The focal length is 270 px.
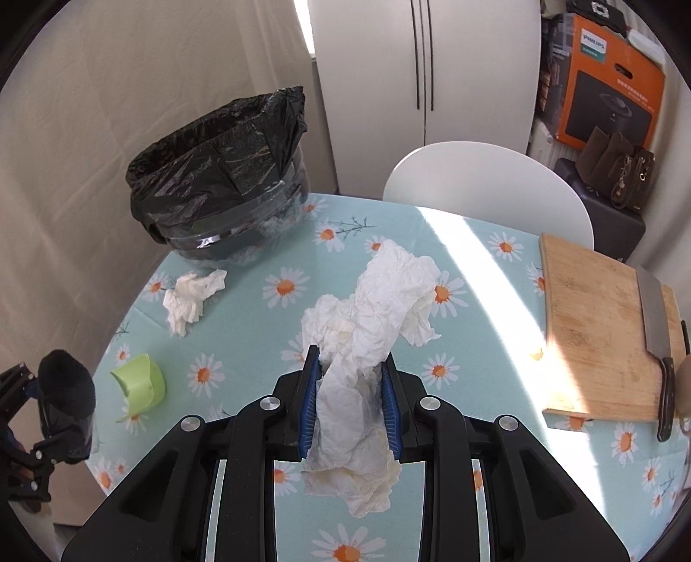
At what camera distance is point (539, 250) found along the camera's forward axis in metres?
0.303

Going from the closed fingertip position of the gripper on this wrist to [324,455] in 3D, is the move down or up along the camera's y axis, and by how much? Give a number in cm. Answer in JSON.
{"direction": "down", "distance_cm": 2.3}

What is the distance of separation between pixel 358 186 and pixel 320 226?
1204mm

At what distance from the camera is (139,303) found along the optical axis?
34.7 cm

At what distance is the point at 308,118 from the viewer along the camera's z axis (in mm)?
1046

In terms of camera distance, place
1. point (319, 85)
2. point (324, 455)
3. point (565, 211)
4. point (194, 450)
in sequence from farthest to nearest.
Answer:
point (319, 85)
point (565, 211)
point (324, 455)
point (194, 450)

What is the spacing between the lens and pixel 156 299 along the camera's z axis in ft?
1.133

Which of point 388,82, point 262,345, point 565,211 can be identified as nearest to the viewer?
point 262,345

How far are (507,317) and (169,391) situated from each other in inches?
15.98

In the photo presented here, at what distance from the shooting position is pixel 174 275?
37.0 cm

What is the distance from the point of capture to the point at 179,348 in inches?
11.38

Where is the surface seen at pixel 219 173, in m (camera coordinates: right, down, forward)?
(-0.122, -0.110, 0.220)

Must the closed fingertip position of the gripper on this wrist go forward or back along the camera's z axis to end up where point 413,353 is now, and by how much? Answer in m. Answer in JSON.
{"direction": "forward", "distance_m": 0.124}

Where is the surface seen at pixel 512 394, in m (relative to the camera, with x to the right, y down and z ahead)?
(0.165, 0.105, 0.209)

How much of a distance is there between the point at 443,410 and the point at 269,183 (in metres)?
0.270

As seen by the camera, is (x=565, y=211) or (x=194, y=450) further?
(x=565, y=211)

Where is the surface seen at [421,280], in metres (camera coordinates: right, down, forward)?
(0.032, -0.003, 0.107)

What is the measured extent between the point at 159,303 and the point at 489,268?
47.5cm

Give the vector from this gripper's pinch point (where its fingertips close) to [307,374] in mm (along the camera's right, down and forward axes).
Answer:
(-15, -5, -35)

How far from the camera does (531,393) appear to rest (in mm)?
204

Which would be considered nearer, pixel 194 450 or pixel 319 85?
pixel 194 450

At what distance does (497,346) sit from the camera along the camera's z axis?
0.241 m

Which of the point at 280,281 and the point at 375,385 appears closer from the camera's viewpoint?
the point at 375,385

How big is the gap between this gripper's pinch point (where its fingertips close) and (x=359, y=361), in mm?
40

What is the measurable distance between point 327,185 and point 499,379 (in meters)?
1.393

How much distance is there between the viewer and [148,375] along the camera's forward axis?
0.229m

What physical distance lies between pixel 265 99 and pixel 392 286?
0.368 metres
